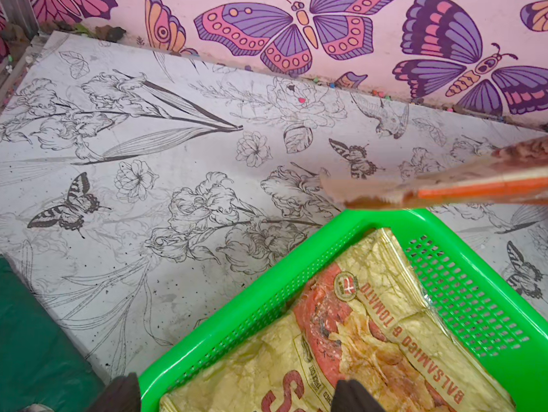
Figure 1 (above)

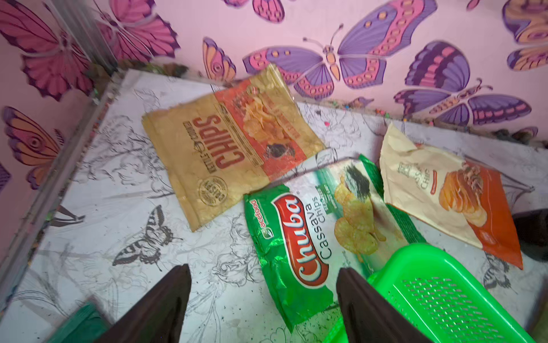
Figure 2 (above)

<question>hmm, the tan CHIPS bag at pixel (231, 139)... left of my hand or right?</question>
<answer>left</answer>
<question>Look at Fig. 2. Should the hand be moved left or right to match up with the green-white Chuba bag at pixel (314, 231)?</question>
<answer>right</answer>
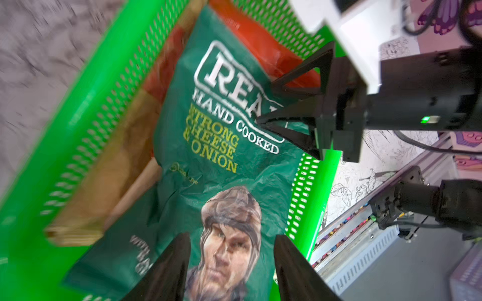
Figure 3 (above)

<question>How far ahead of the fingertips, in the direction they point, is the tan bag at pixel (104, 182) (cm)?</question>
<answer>approx. 7.0 centimeters</answer>
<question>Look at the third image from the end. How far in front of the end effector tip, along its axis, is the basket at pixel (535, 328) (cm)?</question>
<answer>approx. 16.3 centimeters</answer>
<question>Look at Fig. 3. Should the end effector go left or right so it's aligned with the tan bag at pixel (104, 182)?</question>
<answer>left</answer>
